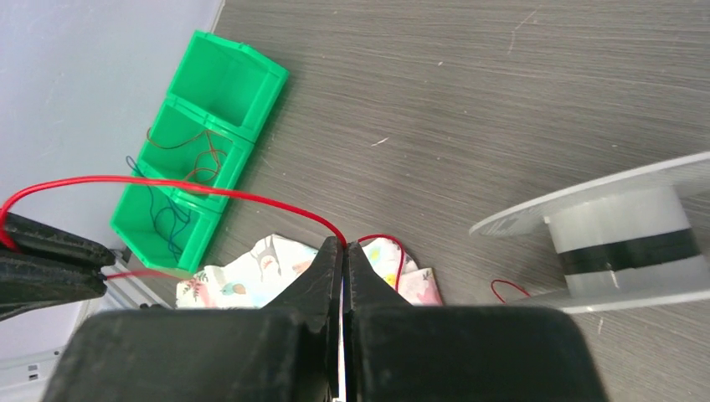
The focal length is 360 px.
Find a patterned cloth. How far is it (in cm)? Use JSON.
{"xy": [243, 284], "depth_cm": 54.9}
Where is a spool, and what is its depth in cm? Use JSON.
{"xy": [632, 260], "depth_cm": 22.5}
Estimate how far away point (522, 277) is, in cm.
37.6
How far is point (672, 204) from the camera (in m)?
0.23
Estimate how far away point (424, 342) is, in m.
0.03
